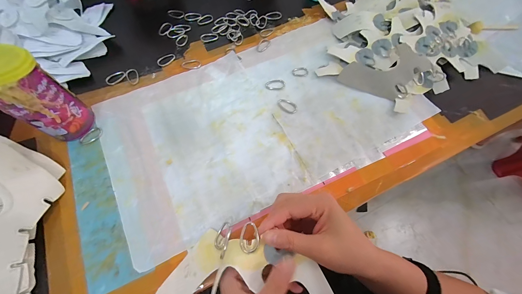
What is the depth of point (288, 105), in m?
0.372
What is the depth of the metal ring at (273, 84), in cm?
38.8
